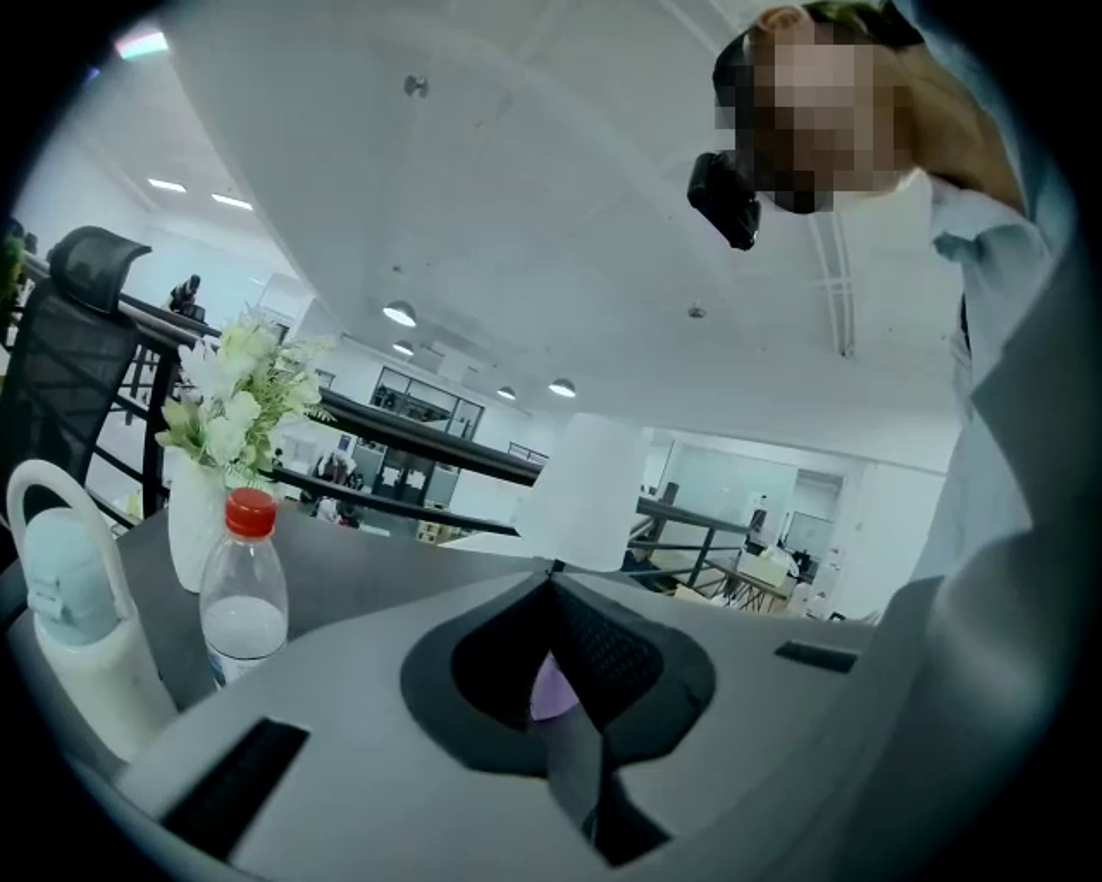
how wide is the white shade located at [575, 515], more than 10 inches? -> no
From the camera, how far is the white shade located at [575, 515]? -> 12 inches
